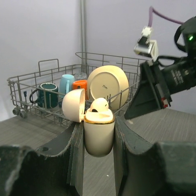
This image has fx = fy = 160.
Operator: Tell me the distance between the small cream rounded charging case located at <99, 137> and the cream round plate located at <108, 84>.
Robot: Roughly 552mm in a straight line.
Operator: Under 1000mm from the camera, the cream round plate located at <108, 84>?
Robot: Yes.
Operator: Compare the depth of the small cream rounded charging case located at <99, 137> and the dark green mug located at <48, 95>. Which is farther?
Robot: The dark green mug, it's more distant.
Operator: What's the 3D distance the tiny white plastic earbud located at <99, 105> to the dark green mug located at <48, 95>?
Robot: It comes to 568mm.
Operator: Is the camera more than 210mm away from the tiny white plastic earbud located at <99, 105>?
Robot: No.
Operator: Please give distance of the surface at <48, 53> from the surface at <8, 12>.
Robot: About 243mm, straight-line.
